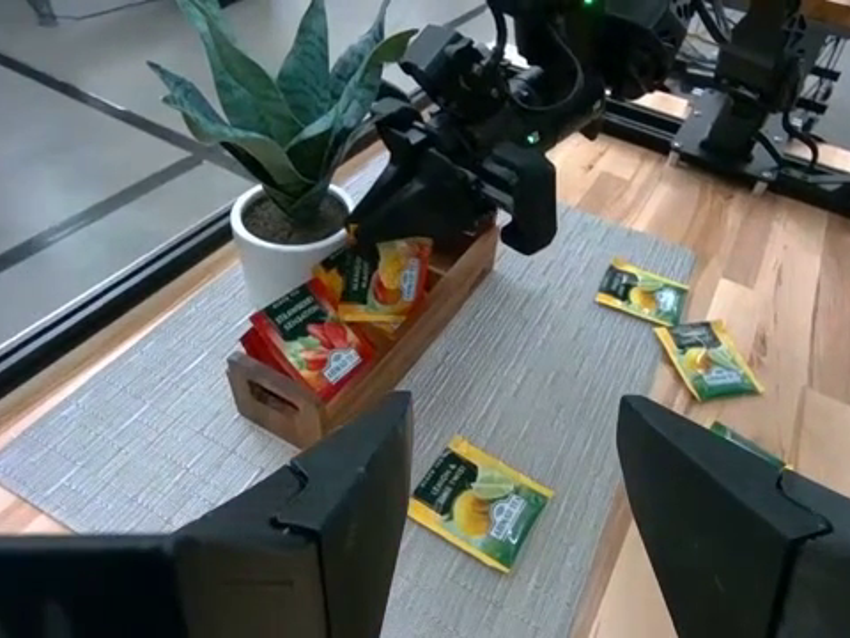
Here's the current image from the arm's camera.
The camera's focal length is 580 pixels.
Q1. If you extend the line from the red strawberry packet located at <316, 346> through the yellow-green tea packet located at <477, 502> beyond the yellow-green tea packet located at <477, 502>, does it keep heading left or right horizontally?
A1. right

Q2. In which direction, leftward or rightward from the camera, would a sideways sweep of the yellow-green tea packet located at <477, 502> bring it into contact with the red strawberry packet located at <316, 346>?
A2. leftward

